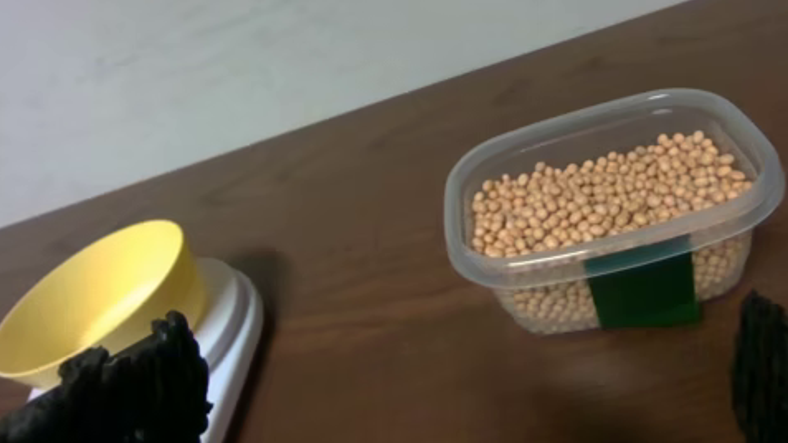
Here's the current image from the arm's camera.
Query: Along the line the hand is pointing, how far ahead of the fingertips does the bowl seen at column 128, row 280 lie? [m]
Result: About 0.231 metres, forward only.
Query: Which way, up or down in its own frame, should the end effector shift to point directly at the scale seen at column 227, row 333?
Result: You'd move down.
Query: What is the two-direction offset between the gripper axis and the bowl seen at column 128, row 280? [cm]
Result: Go 22.8 centimetres left and 14.7 centimetres down.
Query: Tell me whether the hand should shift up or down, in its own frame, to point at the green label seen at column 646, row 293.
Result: Move the gripper down.
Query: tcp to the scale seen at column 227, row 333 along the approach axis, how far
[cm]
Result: 18.8 centimetres.
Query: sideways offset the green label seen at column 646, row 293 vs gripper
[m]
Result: 0.088 metres right, roughly.
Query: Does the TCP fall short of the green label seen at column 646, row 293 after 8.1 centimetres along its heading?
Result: yes
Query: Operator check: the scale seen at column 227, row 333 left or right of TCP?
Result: Left, no doubt.
